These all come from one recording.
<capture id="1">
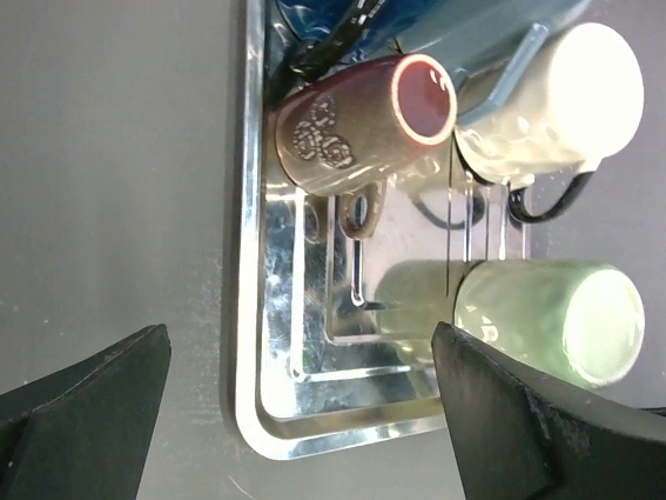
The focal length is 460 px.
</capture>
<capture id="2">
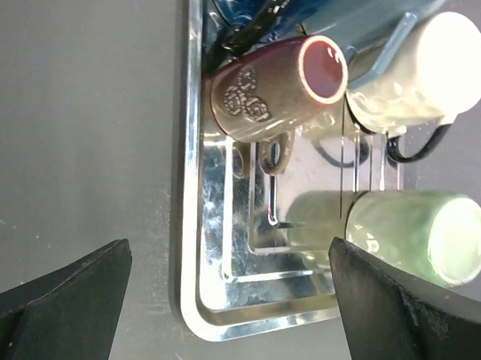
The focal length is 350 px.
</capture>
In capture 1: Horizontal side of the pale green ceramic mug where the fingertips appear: left
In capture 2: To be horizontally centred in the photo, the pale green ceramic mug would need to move left.
